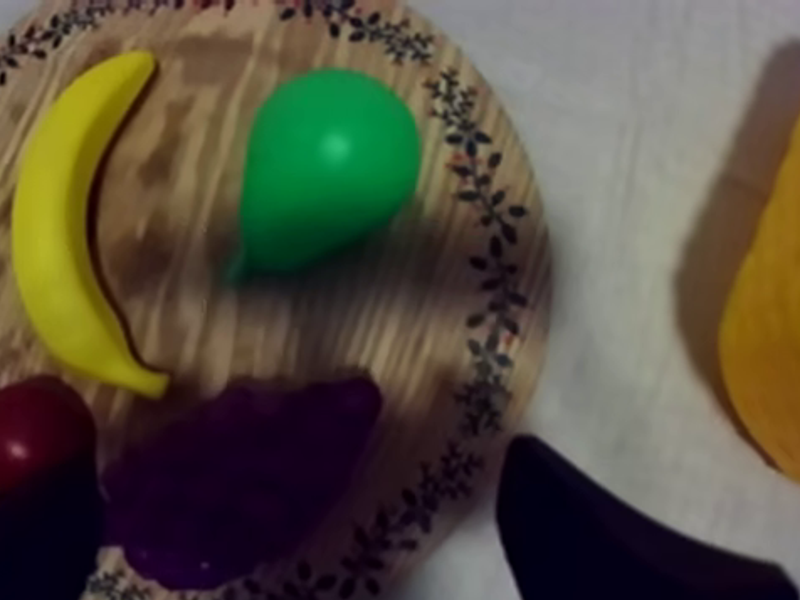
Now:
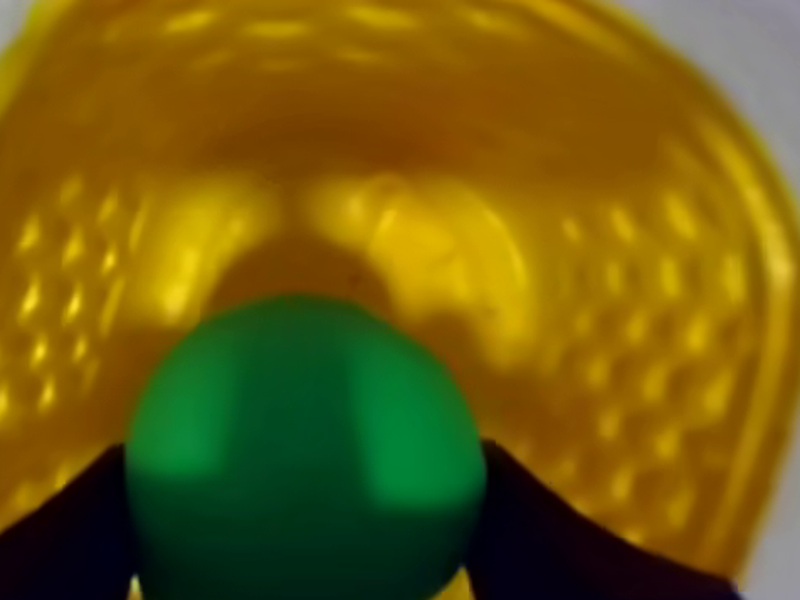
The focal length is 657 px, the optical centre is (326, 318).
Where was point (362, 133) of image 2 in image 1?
out of view
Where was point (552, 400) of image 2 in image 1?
out of view
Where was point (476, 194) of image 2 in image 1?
out of view
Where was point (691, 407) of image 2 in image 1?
out of view
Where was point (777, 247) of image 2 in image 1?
out of view
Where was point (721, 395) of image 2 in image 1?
out of view
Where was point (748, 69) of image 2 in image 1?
out of view
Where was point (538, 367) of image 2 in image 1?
out of view
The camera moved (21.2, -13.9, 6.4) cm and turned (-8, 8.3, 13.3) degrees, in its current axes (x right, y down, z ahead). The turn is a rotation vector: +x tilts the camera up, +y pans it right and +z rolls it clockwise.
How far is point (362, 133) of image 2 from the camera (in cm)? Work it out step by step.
In image 1: out of view, so can't triangulate
Depth ≈ 19.8 cm
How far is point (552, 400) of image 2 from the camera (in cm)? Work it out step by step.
In image 1: out of view, so can't triangulate
Depth ≈ 20.4 cm
